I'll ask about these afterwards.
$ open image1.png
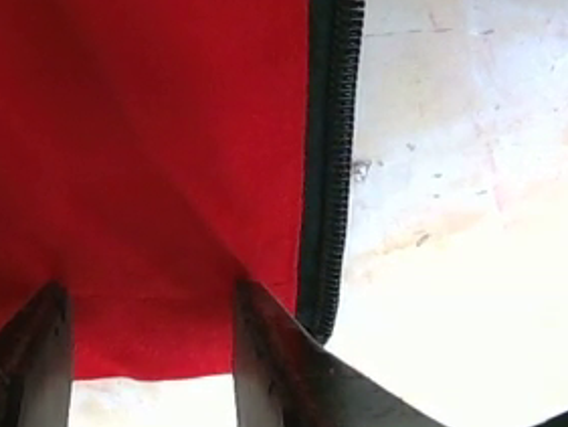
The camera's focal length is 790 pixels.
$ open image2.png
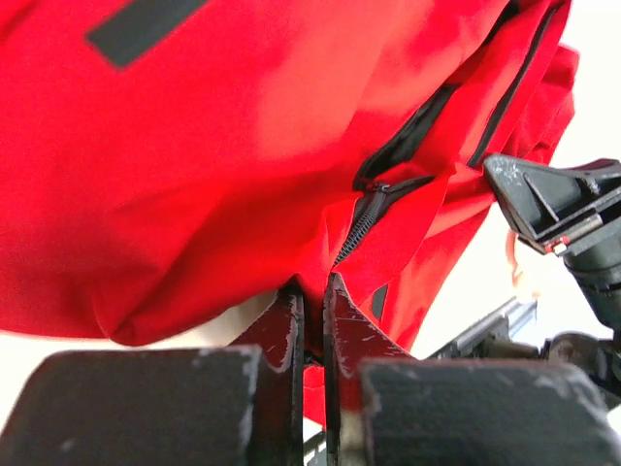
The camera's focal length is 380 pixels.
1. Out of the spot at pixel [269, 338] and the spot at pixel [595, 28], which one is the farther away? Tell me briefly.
The spot at pixel [595, 28] lies farther out.
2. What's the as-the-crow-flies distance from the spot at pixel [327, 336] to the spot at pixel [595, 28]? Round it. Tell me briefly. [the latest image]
That's roughly 0.80 m.
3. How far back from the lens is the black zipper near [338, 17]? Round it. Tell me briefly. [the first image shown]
Estimated at 0.12 m.
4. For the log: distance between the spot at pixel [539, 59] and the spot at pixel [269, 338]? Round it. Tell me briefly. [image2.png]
Somewhere around 0.32 m.
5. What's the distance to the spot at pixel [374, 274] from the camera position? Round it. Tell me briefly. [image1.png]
Maybe 0.15 m.
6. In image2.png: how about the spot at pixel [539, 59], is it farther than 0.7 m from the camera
No.
